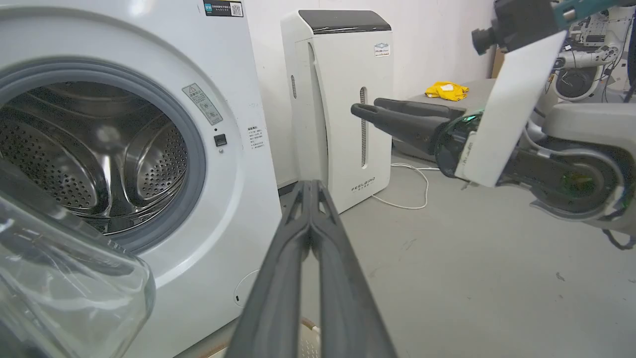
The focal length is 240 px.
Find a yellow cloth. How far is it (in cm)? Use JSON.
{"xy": [447, 90], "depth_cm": 135.6}
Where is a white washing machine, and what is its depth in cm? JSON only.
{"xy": [171, 159], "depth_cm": 46.8}
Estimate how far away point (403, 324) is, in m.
0.58
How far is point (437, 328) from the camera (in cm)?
56.9
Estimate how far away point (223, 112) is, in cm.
46.8
